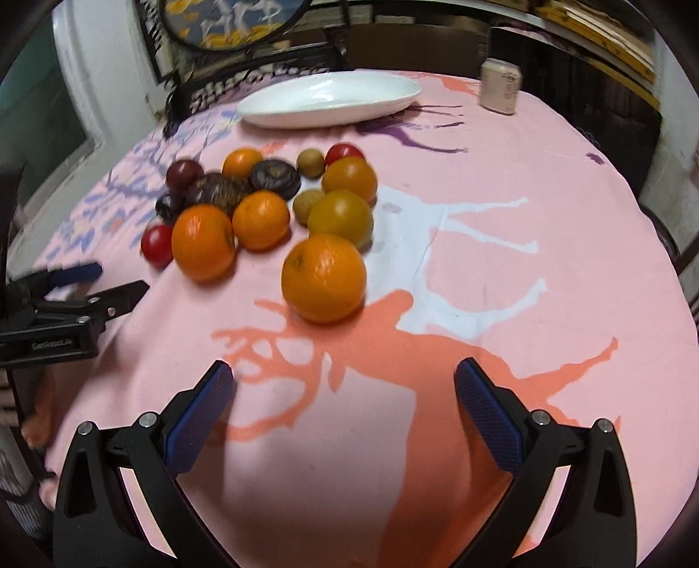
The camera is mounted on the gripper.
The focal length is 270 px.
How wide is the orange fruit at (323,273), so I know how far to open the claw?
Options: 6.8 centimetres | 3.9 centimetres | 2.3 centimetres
3.9 centimetres
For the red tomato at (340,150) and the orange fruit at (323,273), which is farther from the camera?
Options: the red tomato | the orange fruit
the red tomato
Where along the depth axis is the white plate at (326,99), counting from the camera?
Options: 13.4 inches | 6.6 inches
13.4 inches
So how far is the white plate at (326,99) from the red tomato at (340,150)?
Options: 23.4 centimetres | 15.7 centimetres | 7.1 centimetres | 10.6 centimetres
23.4 centimetres
